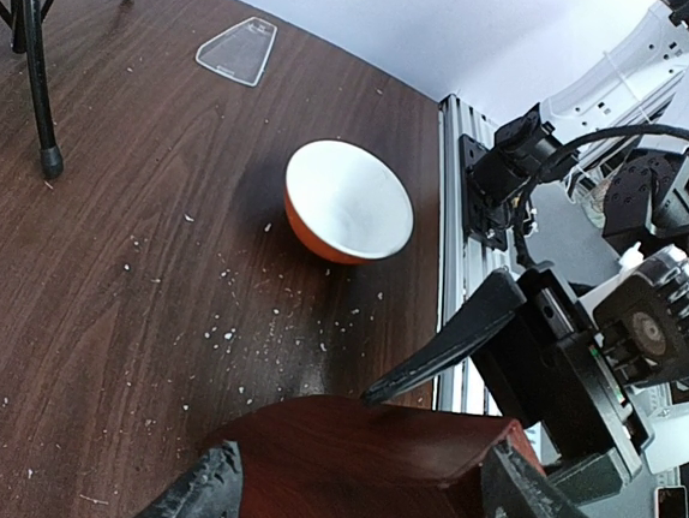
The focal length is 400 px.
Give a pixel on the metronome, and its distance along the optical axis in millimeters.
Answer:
(358, 465), 122 millimeters

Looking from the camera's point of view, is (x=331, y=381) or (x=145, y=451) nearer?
(x=145, y=451)

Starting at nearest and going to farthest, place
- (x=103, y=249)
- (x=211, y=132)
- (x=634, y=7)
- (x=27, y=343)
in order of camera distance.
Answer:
1. (x=27, y=343)
2. (x=103, y=249)
3. (x=211, y=132)
4. (x=634, y=7)

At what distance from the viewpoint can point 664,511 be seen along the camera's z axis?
0.418 m

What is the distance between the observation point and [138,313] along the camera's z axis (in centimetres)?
25.7

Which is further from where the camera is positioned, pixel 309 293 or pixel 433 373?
pixel 309 293

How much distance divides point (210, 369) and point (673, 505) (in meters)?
0.744

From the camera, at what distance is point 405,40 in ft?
1.874

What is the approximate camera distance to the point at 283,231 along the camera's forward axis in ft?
1.143

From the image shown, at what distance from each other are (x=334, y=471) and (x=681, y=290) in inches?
4.77

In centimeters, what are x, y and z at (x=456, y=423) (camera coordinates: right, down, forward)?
(3.7, 5.5, 12.4)

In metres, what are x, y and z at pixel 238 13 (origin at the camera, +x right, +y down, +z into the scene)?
(-0.151, -0.342, 0.482)

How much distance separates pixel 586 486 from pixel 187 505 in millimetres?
141

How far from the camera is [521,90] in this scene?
2.026 feet

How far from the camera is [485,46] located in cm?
56.1

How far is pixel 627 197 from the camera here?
21.1 centimetres

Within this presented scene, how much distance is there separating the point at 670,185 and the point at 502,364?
0.494 feet

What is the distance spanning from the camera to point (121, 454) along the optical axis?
208mm
